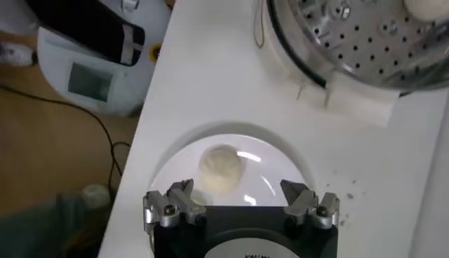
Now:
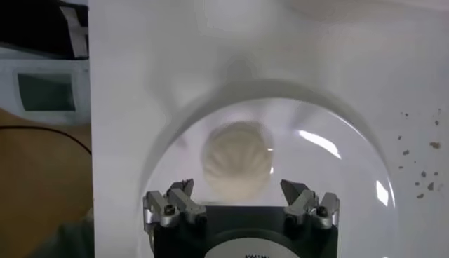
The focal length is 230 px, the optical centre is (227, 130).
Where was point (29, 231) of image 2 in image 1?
[28, 191]
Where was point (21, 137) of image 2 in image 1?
[51, 110]
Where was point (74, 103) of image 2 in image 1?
[107, 97]
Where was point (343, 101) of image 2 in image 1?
[296, 150]
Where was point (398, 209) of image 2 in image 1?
hidden
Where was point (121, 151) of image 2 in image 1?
[150, 142]
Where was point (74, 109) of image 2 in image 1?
[105, 101]
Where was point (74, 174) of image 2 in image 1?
[83, 153]
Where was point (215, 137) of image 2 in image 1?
[210, 150]
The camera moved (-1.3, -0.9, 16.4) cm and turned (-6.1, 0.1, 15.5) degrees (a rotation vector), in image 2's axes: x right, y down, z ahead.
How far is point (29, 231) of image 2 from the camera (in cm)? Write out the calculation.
Same point in image 1: (28, 191)
Lens distortion: small
Without the rotation = (28, 191) rotated by (6.1, -0.1, -15.5) degrees = (54, 215)
Parallax in x = 54 - 29 = 25 px
Pixels from centre = 54 - 227 = -173 px
Depth = (focal length * move right - pixels from centre * move ahead) / parallax = (230 * (-1.3) - (-173) * 16.4) / 25 = (-299 - (-2837.2)) / 25 = 2538.2 / 25 = 101.5 cm
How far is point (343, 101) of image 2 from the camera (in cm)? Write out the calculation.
Same point in image 1: (296, 150)
Lens distortion: small
Without the rotation = (296, 150) rotated by (6.1, -0.1, -15.5) degrees = (295, 107)
Parallax in x = 295 - 343 = -48 px
Pixels from centre = 295 - 227 = 68 px
Depth = (focal length * move right - pixels from centre * move ahead) / parallax = (230 * (-1.3) - 68 * 16.4) / (-48) = (-299 - 1115.2) / (-48) = -1414.2 / (-48) = 29.5 cm
